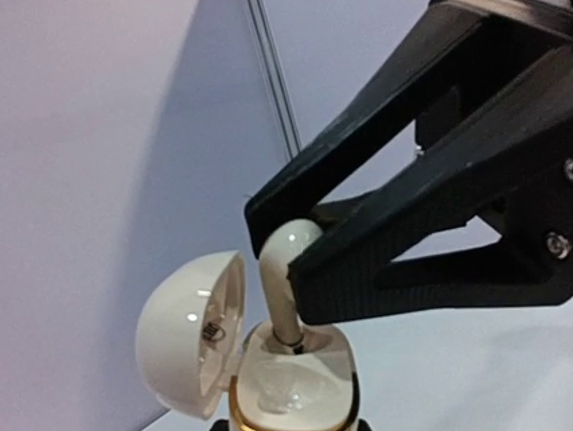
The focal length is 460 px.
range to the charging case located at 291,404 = 0.076 m
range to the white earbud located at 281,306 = 0.092 m
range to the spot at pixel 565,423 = 0.432 m
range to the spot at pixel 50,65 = 0.608 m
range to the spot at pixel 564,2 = 0.097 m
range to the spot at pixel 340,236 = 0.085 m
